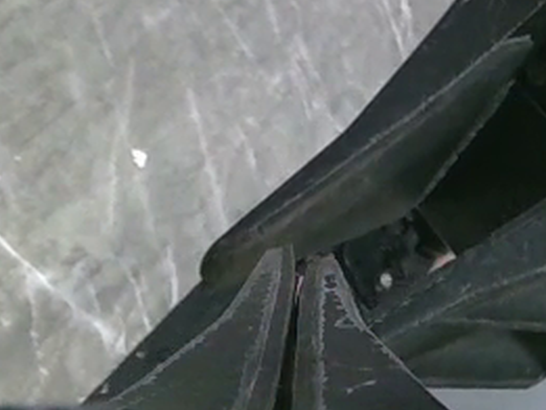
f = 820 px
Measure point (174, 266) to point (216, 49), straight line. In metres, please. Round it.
0.14 m.
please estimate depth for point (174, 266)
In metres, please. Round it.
0.44 m.
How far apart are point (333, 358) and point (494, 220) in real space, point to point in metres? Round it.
0.13 m.
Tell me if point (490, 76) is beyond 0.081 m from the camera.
Yes.
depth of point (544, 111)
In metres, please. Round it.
0.19 m.
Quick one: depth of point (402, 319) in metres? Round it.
0.16 m.
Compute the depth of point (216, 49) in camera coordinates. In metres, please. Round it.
0.49 m.
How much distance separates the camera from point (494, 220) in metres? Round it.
0.21 m.
